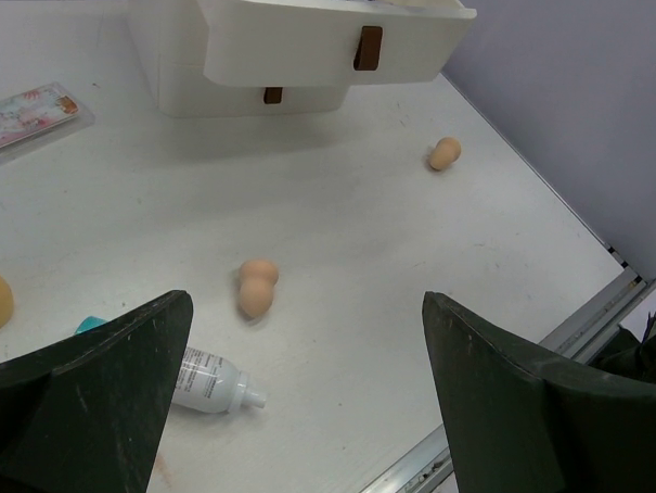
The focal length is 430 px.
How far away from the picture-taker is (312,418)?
382 mm

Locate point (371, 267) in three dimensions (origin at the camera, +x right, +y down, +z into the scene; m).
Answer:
(0.050, 0.025, 0.498)

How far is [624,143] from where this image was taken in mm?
673

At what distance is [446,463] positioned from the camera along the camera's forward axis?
0.401 metres

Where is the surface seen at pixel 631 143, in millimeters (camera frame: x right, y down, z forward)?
(472, -159, 666)

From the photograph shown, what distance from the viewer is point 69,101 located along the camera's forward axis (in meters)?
0.465

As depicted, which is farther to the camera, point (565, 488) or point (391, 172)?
point (391, 172)

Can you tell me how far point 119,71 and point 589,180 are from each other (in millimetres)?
740

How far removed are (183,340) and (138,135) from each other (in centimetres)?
41.7

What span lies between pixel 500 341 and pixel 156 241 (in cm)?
39.1

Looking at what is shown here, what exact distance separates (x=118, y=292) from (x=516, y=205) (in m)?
0.563

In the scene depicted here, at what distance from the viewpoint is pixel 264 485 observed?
34.0cm

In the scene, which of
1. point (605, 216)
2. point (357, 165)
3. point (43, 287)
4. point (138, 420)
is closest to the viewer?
point (138, 420)

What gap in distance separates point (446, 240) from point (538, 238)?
0.559ft

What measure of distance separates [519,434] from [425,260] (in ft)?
1.526

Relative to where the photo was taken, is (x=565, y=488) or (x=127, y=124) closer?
(x=565, y=488)

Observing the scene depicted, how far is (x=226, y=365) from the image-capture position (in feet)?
1.124

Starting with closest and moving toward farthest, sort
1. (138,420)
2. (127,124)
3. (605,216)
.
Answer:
1. (138,420)
2. (127,124)
3. (605,216)

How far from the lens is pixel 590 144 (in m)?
0.708

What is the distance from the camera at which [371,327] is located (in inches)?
17.90

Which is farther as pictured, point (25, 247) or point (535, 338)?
point (535, 338)

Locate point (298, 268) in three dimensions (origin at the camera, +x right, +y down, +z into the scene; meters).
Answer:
(-0.032, 0.024, 0.464)

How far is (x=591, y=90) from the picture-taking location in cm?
68.5
